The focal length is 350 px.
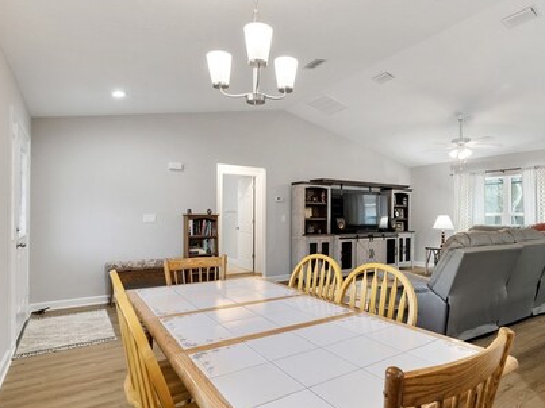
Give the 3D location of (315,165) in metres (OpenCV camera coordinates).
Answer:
(0.88, -0.74, 6.82)

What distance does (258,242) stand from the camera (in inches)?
247

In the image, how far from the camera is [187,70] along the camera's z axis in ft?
12.2

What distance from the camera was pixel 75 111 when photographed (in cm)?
465

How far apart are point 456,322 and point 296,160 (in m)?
4.31

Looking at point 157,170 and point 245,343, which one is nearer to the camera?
point 245,343

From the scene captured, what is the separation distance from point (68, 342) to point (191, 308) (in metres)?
2.39

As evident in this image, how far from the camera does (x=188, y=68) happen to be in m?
3.66

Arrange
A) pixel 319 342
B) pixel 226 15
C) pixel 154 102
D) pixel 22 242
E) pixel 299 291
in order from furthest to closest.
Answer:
pixel 154 102
pixel 22 242
pixel 226 15
pixel 299 291
pixel 319 342

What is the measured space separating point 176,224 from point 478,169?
5.79 m

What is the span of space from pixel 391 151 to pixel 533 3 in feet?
15.3

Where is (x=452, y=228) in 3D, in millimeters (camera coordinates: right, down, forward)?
(3622, 506, 6673)

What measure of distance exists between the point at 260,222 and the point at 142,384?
5.21 meters

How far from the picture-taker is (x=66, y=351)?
3295 millimetres

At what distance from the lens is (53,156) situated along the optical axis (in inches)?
188

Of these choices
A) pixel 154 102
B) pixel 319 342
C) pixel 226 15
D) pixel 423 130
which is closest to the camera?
pixel 319 342

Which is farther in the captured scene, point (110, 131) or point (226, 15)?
point (110, 131)

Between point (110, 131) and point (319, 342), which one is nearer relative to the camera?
point (319, 342)

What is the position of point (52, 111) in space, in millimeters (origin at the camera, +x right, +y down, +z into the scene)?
(-2611, -1102, 4543)

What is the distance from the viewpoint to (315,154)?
6826 millimetres

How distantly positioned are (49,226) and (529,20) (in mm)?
5771

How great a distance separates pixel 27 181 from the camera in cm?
447

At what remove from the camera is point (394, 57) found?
403 centimetres
